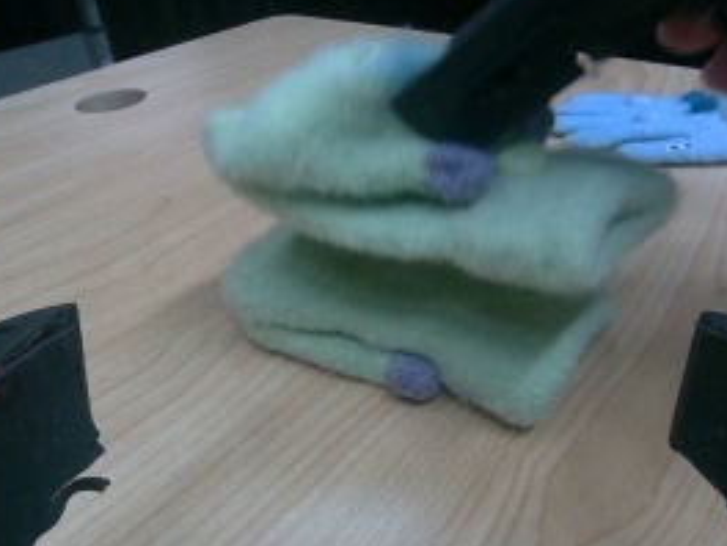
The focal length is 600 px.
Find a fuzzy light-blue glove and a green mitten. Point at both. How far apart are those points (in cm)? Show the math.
Fuzzy light-blue glove: at (695, 128), depth ~ 28.7 cm
Green mitten: at (417, 329), depth ~ 17.1 cm
Offset in the image plane ~ 17.9 cm
Depth offset = 28.7 - 17.1 = 11.6 cm
Distance = sqrt(offset in the image plane**2 + depth offset**2) = sqrt(17.9**2 + 11.6**2) = 21.3 cm
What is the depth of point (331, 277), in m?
0.187
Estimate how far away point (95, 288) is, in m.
0.234
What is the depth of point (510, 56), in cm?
13.0
